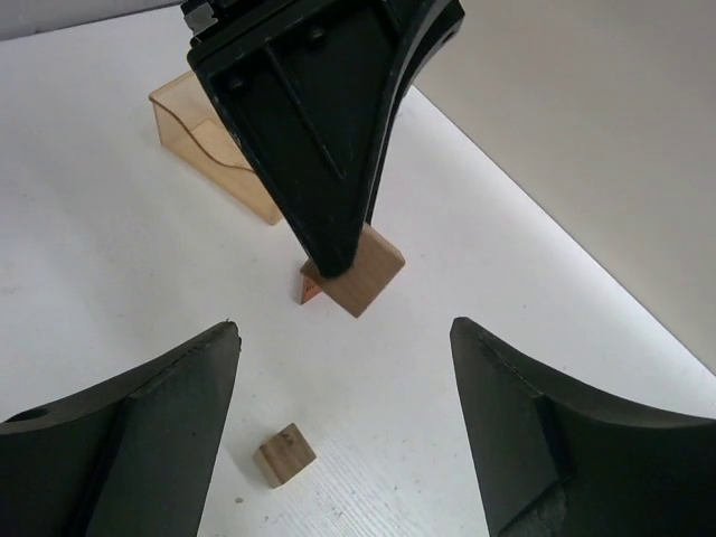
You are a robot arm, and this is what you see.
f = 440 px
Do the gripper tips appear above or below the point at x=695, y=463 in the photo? Above
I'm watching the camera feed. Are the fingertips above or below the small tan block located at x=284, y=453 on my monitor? Above
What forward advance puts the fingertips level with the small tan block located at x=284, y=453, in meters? 0.02 m
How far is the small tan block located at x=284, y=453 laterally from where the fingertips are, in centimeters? Left by 5 cm
